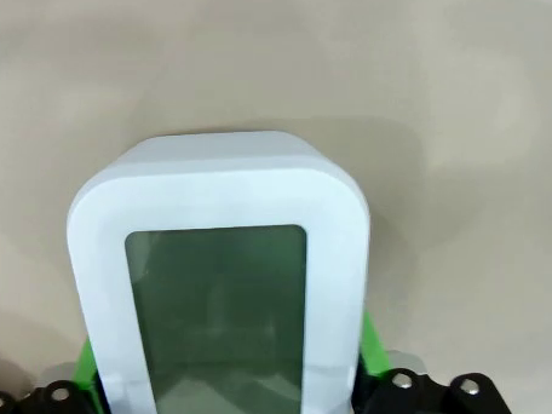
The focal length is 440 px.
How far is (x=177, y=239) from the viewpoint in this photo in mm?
90

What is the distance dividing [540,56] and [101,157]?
0.520ft

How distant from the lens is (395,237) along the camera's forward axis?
0.152m

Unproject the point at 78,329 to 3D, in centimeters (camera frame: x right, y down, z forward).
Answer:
(-7.4, 4.7, 15.1)

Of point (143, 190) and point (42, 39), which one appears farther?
point (42, 39)

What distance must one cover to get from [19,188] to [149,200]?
0.075 meters

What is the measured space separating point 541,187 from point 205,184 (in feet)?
0.450

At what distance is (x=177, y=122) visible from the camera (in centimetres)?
13.0

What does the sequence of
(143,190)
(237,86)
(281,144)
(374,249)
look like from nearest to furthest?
(143,190) → (281,144) → (237,86) → (374,249)

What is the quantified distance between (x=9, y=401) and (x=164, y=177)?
0.070 metres

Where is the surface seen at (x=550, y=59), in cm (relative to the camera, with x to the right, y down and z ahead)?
(10.4, -5.4, 13.6)

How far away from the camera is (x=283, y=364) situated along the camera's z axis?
0.103 m

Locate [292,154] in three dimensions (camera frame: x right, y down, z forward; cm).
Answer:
(0.4, -1.2, 9.6)

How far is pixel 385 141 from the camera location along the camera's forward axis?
0.458ft

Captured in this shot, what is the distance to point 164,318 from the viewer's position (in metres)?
0.097

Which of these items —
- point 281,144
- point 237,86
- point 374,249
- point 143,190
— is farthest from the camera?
point 374,249

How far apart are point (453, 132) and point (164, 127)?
9.6 centimetres

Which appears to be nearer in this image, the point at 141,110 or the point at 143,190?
the point at 143,190

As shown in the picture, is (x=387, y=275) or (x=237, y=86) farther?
(x=387, y=275)

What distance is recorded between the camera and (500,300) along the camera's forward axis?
0.169 metres

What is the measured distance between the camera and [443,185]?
147mm

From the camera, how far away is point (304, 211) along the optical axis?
90mm

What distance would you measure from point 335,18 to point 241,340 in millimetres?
96
